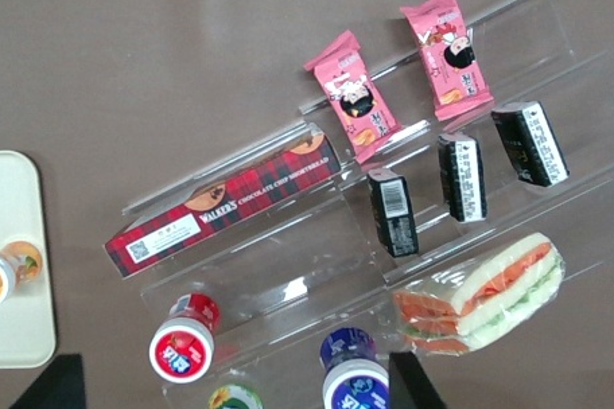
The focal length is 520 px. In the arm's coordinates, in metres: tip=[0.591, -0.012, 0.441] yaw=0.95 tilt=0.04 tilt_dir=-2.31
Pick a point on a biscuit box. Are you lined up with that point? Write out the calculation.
Biscuit box: pixel (221, 205)
Spot straight below the gripper: (281, 191)
Gap right in the image ≈ -0.056 m
Gap up in the image ≈ -0.012 m
Image right, in the arm's axes = (cos(yaw), sin(yaw)) = (cos(0.95), sin(0.95)) = (0.582, 0.813)
Image up, in the arm's axes = (-sin(yaw), cos(yaw)) = (-0.813, 0.582)
Move = gap right · image right + gap up · image up = -0.056 · (0.582, 0.813) + (-0.012) · (-0.813, 0.582) = (-0.023, -0.053) m
Goal = tip + move = (0.591, -0.012) + (-0.023, -0.053) = (0.568, -0.065) m
Length of the move = √((-0.023)² + (-0.053)²) = 0.058 m
Lined up (within 0.02 m)? 0.058 ≥ 0.02, so no
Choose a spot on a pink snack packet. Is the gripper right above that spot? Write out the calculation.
Pink snack packet: pixel (458, 84)
Spot straight below the gripper: (281, 191)
Gap right in the image ≈ 0.177 m
Gap up in the image ≈ 0.100 m
Image right, in the arm's axes = (cos(yaw), sin(yaw)) = (cos(0.95), sin(0.95)) = (0.582, 0.813)
Image up, in the arm's axes = (-sin(yaw), cos(yaw)) = (-0.813, 0.582)
Move = gap right · image right + gap up · image up = 0.177 · (0.582, 0.813) + 0.100 · (-0.813, 0.582) = (0.022, 0.202) m
Goal = tip + move = (0.591, -0.012) + (0.022, 0.202) = (0.613, 0.190) m
Length of the move = √(0.022² + 0.202²) = 0.203 m
Lined up (within 0.02 m)? 0.203 ≥ 0.02, so no
